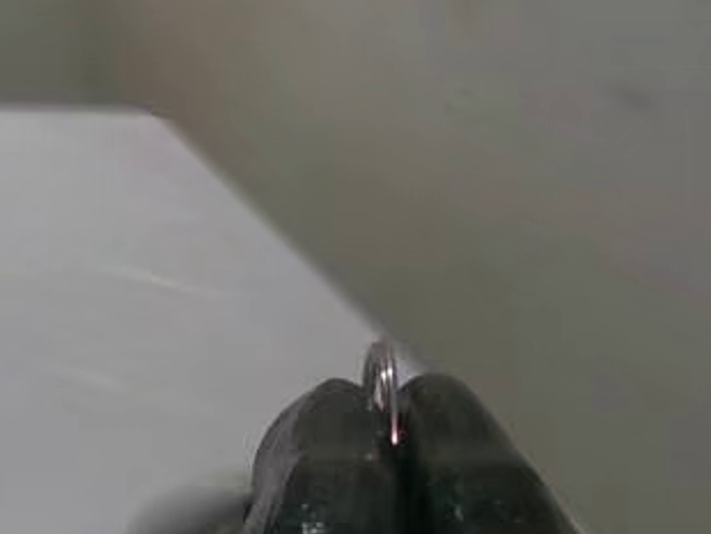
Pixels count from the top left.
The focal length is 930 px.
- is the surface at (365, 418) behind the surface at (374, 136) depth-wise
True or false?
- false
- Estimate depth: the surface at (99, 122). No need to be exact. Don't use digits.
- eighty-seven centimetres
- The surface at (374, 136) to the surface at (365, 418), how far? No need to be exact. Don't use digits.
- seventy-seven centimetres
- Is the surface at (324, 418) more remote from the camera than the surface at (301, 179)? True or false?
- false
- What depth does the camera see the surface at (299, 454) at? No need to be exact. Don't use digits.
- eight centimetres
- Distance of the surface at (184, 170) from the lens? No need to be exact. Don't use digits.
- eighty-two centimetres
